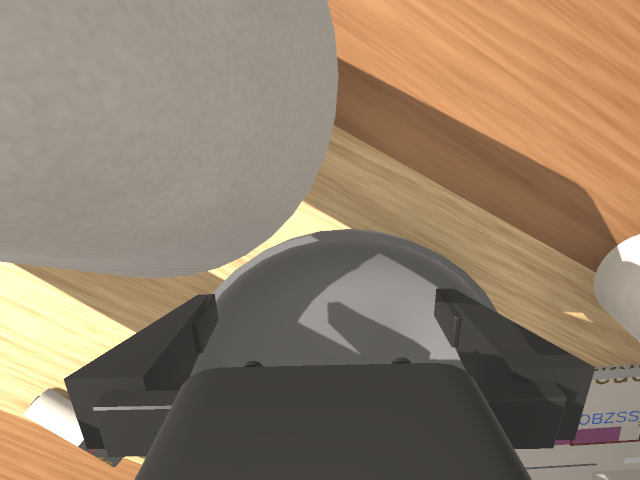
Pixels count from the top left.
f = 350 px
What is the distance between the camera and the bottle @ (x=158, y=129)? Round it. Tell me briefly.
Its depth is about 3 centimetres.
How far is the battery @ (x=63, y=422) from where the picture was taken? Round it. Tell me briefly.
Looks like 22 centimetres.
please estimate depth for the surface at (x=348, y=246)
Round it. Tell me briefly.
Depth: 18 centimetres.
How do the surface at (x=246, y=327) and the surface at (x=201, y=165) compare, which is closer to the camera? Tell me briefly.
I'd say the surface at (x=201, y=165).
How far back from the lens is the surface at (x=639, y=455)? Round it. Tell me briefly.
It's 22 centimetres away.
